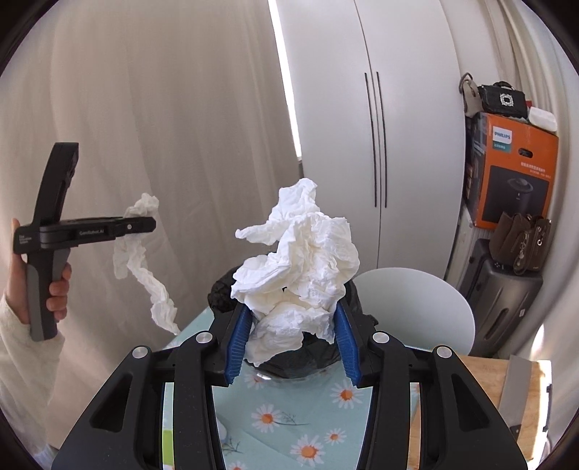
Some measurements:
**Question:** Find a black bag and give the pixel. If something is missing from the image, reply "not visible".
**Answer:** (221,293)

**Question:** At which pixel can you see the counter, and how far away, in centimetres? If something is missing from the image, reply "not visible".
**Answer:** (290,416), 31.7 cm

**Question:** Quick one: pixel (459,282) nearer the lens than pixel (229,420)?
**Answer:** No

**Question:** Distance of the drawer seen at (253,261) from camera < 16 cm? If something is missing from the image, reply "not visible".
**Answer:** not visible

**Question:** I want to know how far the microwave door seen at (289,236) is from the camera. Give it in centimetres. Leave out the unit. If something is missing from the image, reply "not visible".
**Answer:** not visible

